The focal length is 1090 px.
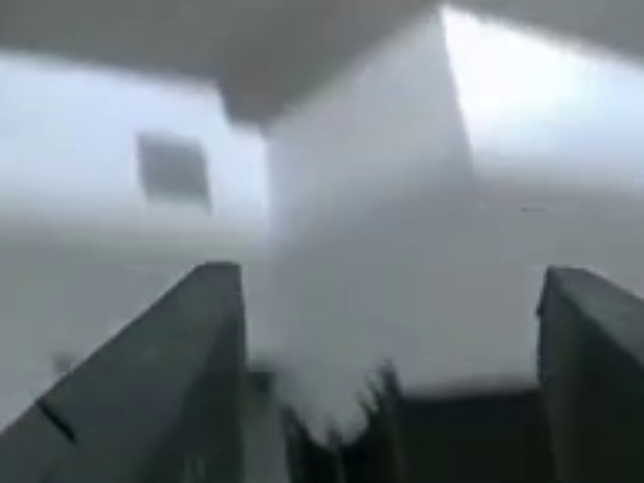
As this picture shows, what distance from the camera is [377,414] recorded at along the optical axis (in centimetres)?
259.7

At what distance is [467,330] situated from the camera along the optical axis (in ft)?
10.675

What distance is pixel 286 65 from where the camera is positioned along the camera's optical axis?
3.878m

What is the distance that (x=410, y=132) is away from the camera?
3.511 m

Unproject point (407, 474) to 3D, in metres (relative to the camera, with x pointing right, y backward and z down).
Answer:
(0.190, -2.505, 0.514)

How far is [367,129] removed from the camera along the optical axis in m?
3.677

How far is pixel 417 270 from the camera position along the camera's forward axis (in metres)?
3.432

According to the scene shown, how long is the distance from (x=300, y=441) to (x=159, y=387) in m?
3.081

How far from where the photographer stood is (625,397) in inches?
3.34

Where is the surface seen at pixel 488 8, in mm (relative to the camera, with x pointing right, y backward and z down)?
(537, -3465, -757)

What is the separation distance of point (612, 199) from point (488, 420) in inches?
48.07

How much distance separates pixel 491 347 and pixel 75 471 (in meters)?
3.171

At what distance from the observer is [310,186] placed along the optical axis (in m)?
3.854

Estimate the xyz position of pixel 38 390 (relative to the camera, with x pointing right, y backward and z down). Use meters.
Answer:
(-0.876, -3.409, 0.453)

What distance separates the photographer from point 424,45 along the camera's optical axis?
3516 millimetres

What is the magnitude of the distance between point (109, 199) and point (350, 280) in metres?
0.864

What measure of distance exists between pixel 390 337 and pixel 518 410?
3.080ft
